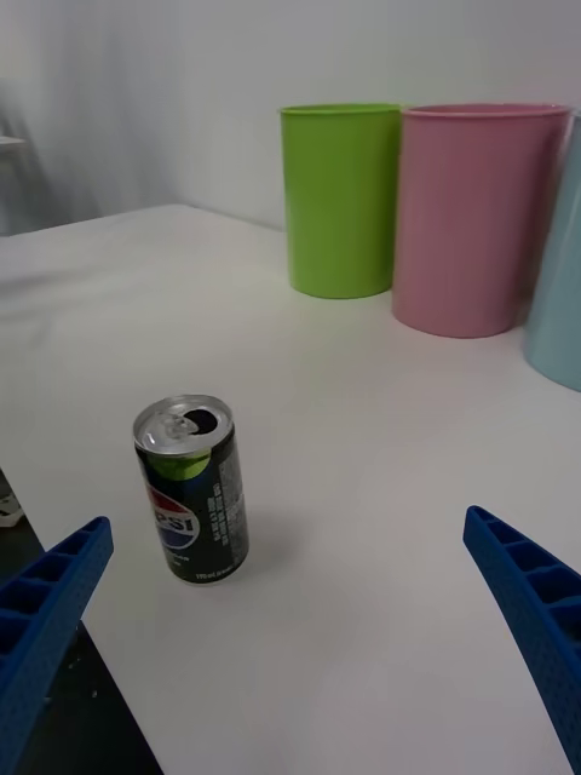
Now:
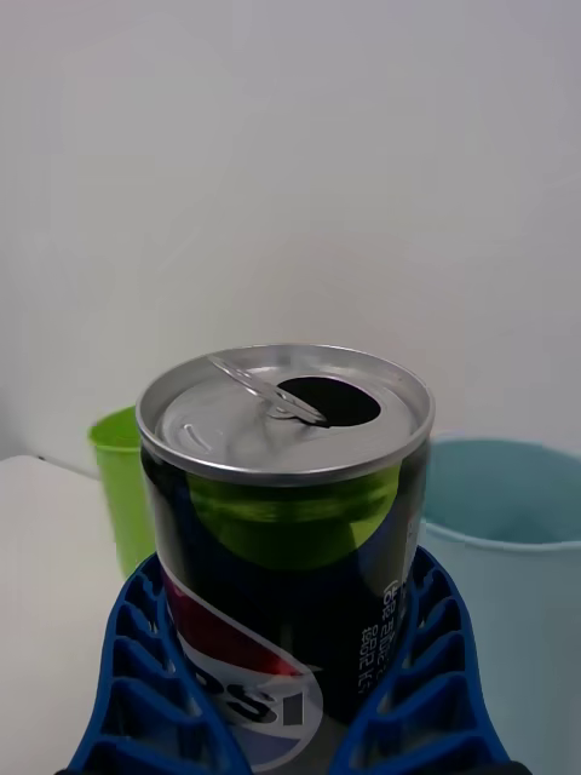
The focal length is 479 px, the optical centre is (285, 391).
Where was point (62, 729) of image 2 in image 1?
[250, 332]
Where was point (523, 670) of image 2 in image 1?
out of view
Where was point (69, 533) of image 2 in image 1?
[229, 246]
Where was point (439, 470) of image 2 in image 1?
out of view
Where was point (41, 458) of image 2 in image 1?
[194, 206]
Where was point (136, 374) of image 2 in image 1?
[303, 94]
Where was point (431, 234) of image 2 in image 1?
out of view
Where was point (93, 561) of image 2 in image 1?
[254, 261]
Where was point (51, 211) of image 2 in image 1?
out of view
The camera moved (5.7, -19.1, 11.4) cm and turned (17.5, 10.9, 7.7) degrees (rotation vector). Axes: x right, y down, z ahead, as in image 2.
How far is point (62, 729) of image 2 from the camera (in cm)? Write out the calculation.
Same point in image 1: (250, 332)
Lens distortion: too large to triangulate
Depth by eye ~ 42.2 cm
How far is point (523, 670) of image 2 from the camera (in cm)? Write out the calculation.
Same point in image 1: out of view, so can't triangulate
Depth by eye ~ 30.9 cm
